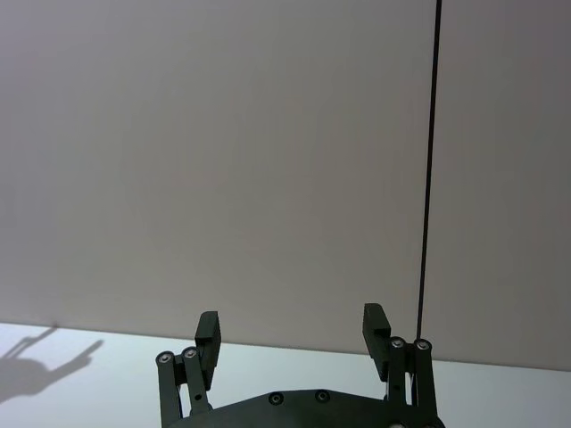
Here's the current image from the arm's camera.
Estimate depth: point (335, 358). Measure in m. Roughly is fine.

0.46 m.

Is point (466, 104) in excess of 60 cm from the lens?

No.

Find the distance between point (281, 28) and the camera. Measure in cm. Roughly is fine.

33 cm.

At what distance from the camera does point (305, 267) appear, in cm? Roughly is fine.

44 cm.

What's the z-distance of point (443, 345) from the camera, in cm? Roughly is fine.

45 cm.

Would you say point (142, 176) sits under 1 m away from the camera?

Yes.

